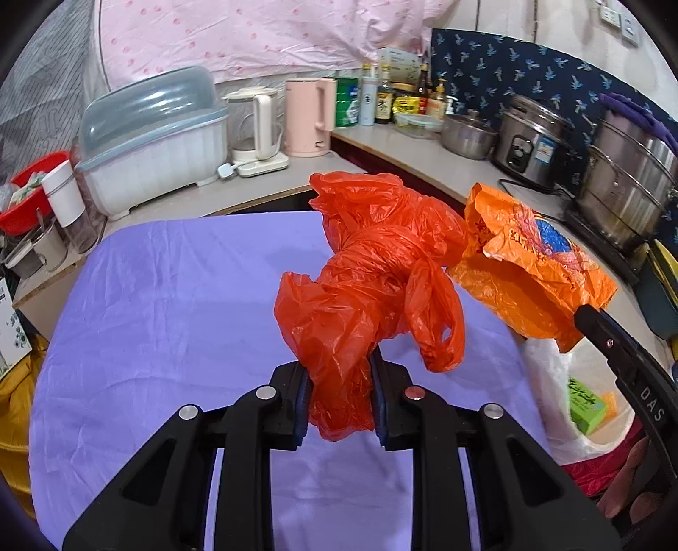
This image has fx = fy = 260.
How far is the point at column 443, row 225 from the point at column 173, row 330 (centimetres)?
29.4
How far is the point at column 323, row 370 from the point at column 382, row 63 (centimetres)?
118.4
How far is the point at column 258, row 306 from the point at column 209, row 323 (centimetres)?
6.2
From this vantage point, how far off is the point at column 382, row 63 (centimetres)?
81.3
